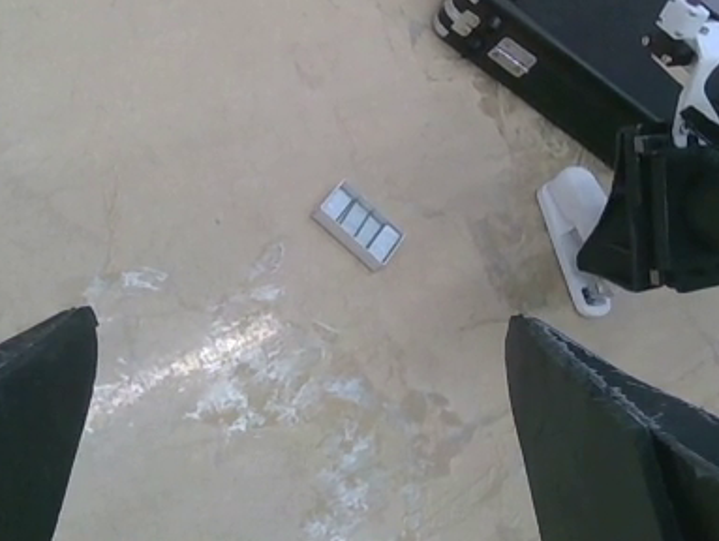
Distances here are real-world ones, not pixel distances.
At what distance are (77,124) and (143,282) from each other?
3.92 inches

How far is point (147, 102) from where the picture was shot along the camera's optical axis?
430 millimetres

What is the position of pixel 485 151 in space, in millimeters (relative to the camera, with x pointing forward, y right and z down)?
(553, 95, -91)

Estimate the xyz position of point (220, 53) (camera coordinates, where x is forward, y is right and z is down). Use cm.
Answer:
(46.8, -9.1, -14.2)

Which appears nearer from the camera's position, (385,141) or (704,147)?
(704,147)

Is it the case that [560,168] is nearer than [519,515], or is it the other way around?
[519,515]

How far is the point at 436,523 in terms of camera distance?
424 millimetres

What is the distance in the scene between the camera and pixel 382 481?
0.416 meters

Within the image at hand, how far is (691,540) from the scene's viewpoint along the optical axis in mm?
77

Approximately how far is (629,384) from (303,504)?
31.0cm

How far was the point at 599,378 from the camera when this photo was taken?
109 millimetres

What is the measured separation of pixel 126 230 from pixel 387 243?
0.160m

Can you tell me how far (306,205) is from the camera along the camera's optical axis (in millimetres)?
458

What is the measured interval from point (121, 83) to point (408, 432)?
26.7 centimetres

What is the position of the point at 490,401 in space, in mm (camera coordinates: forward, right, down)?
(472, 82, 81)

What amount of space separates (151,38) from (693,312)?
1.522 ft

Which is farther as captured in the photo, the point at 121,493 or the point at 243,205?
the point at 243,205

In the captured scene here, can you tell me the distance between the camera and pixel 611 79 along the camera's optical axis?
55.7 centimetres

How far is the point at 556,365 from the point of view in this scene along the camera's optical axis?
119 mm

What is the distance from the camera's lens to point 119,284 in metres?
0.383

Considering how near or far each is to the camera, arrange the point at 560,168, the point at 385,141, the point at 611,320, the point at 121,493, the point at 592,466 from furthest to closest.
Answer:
the point at 560,168 > the point at 611,320 > the point at 385,141 > the point at 121,493 > the point at 592,466

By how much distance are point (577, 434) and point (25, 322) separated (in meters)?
0.314

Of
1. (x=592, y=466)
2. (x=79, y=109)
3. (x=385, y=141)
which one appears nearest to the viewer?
(x=592, y=466)
